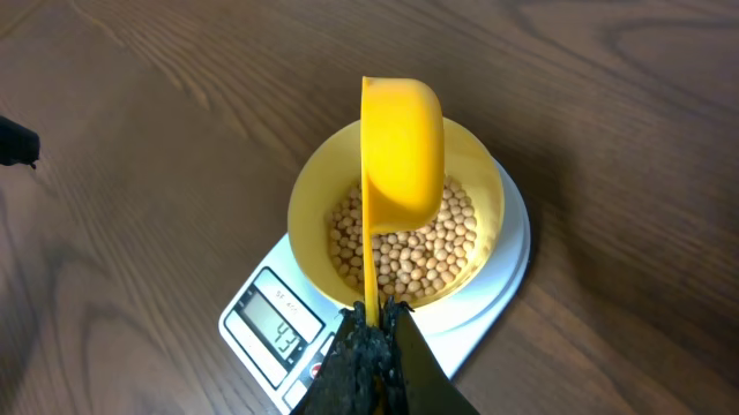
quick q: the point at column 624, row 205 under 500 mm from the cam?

Yep.

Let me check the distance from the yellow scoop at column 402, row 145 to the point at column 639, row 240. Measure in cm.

20.7 cm.

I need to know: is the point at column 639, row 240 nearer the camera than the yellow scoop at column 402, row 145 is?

Nope.

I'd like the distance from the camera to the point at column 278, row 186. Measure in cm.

33.3 cm.

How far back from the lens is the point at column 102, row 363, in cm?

31.0 cm.

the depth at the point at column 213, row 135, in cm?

38.4 cm.

